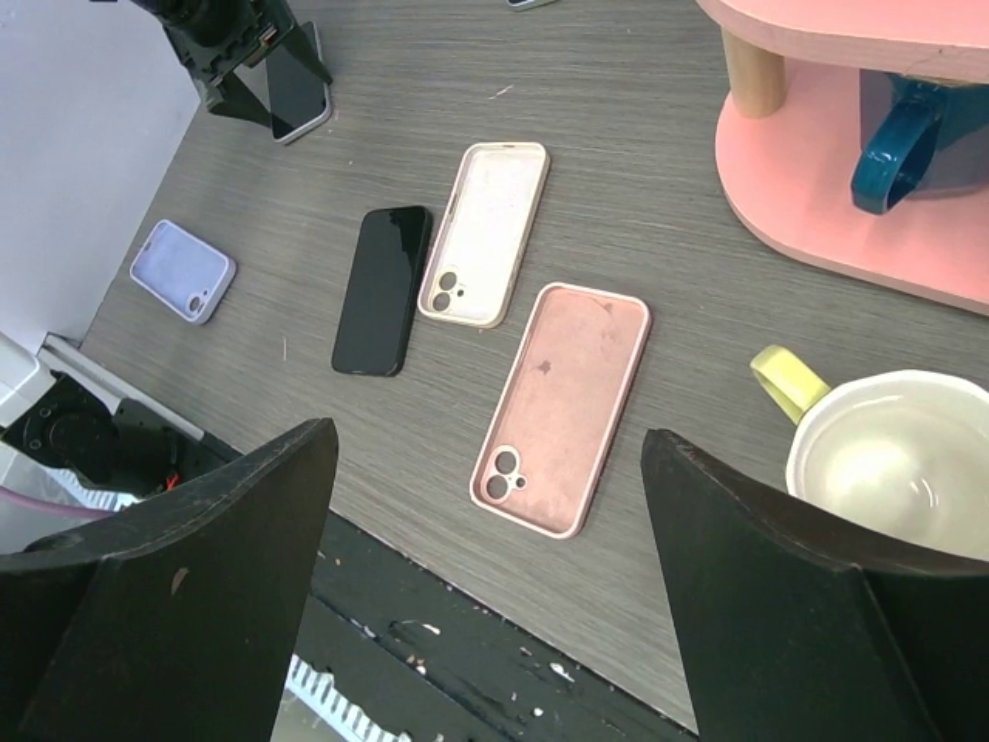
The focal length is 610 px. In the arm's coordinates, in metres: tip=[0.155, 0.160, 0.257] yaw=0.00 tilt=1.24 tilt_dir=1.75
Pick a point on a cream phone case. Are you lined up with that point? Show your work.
Cream phone case: pixel (482, 235)
Spot straight below the gripper: (681, 519)
Gap right in the picture ~ -0.132 m
Gap up in the picture ~ 0.222 m
Picture right, in the arm's axes = (cos(yaw), sin(yaw)) = (cos(0.00), sin(0.00)) = (1.000, 0.000)
Picture up, in the arm's axes = (-sin(yaw), cos(yaw)) = (0.000, 1.000)
Move = gap right * picture right + gap up * picture up = -0.132 * (1.000, 0.000) + 0.222 * (0.000, 1.000) = (-0.132, 0.222) m
New position = tip + move = (0.155, 0.160) + (-0.132, 0.222) = (0.023, 0.382) m
Distance to move = sqrt((-0.132)**2 + 0.222**2) = 0.258 m
Lined up (within 0.02 m)? 0.258 >= 0.02, so no
